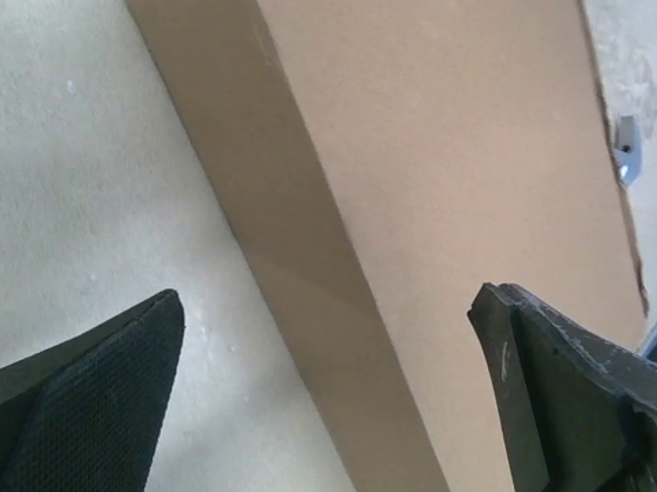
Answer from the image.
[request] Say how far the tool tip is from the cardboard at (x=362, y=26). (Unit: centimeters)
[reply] 7.8 centimeters
